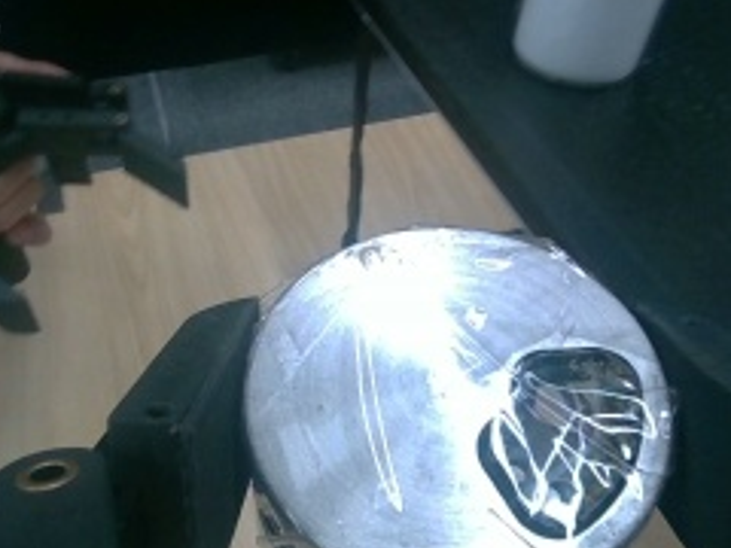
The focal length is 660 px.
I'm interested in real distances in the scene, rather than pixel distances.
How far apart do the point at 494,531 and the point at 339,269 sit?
0.151ft

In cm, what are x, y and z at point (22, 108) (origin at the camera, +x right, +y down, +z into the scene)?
(-18.6, -9.0, 36.7)

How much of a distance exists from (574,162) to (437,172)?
39.8 centimetres

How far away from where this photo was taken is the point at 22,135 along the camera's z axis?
0.363 metres

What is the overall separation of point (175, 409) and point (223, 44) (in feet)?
2.822

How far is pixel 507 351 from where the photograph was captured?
0.301 feet

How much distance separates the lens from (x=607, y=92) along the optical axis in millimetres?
388

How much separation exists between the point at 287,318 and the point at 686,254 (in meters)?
0.254

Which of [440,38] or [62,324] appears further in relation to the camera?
[62,324]

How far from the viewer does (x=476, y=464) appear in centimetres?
8.3

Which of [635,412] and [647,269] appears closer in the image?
[635,412]

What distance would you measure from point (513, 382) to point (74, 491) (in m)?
0.055

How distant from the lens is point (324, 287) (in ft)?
0.332

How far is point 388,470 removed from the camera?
8.3 centimetres

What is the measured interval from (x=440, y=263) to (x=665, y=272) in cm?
21.7

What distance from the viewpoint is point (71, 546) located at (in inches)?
2.30

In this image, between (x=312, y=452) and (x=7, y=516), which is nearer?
(x=7, y=516)

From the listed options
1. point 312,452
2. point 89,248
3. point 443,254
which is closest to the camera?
point 312,452

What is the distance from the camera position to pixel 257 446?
85 mm

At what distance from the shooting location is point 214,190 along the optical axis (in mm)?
692

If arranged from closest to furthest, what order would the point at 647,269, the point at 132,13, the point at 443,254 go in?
the point at 443,254, the point at 647,269, the point at 132,13

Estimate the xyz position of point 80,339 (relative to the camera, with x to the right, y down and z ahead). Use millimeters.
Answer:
(-237, 55, 555)

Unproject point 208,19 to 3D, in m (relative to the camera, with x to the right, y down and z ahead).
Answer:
(-0.193, -0.313, 0.834)
